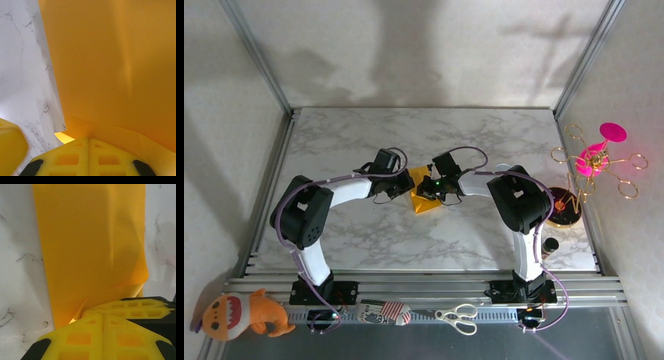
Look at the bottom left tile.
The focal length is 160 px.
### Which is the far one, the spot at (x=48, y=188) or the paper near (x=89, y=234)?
the paper near (x=89, y=234)

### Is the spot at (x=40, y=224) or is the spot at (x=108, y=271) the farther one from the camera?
the spot at (x=108, y=271)

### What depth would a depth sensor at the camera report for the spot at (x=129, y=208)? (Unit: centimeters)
13 cm

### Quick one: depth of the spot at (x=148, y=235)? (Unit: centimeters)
15 cm

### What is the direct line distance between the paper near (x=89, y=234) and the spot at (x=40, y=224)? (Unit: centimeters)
3 cm

